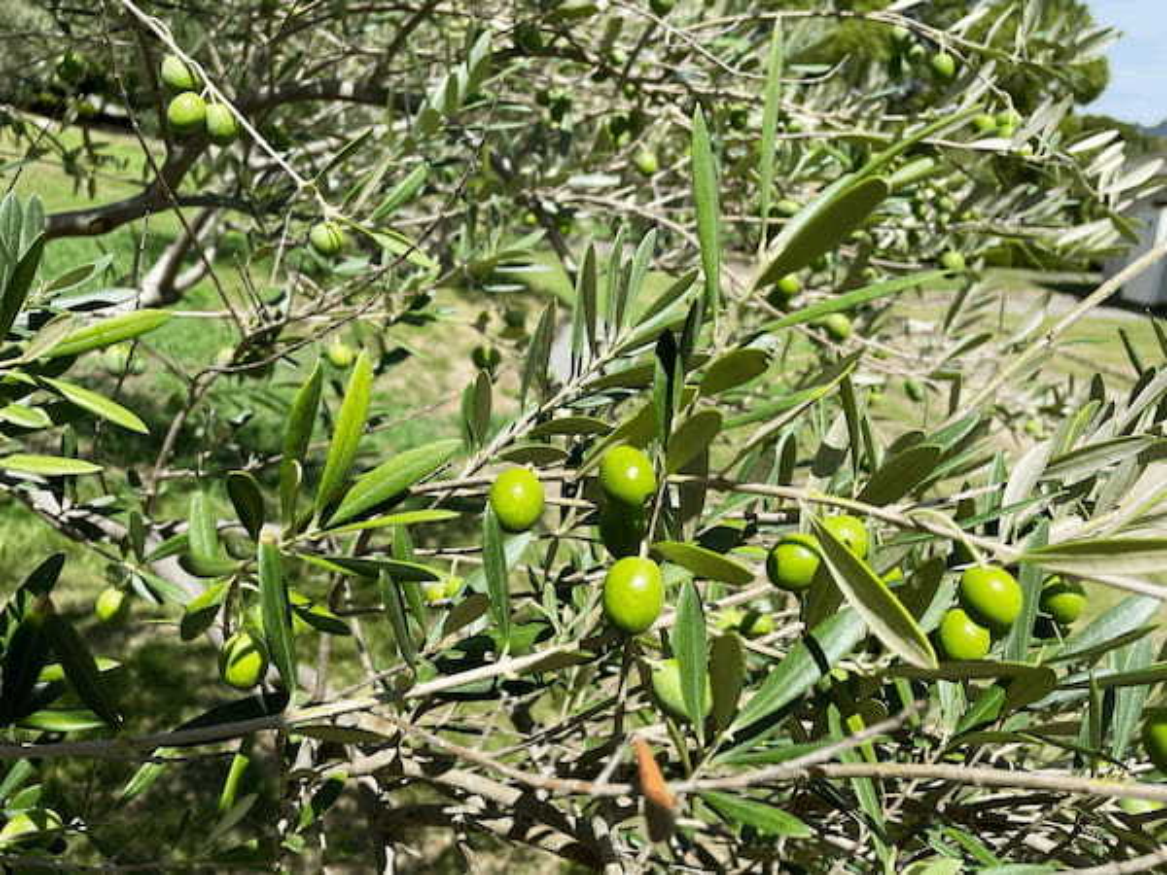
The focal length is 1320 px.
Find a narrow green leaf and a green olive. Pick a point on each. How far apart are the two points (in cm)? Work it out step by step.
Narrow green leaf: at (771, 127), depth ~ 36.6 cm
Green olive: at (633, 594), depth ~ 37.1 cm
Difference in the image plane ~ 13.6 cm
Depth difference = 37.1 - 36.6 = 0.5 cm
Straight-line distance = sqrt(difference in the image plane**2 + depth difference**2) = sqrt(13.6**2 + 0.5**2) = 13.6 cm
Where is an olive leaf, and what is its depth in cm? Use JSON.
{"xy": [874, 601], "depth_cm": 33.1}
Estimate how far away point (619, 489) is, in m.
0.371
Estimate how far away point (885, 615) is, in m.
0.331
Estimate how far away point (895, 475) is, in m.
0.393
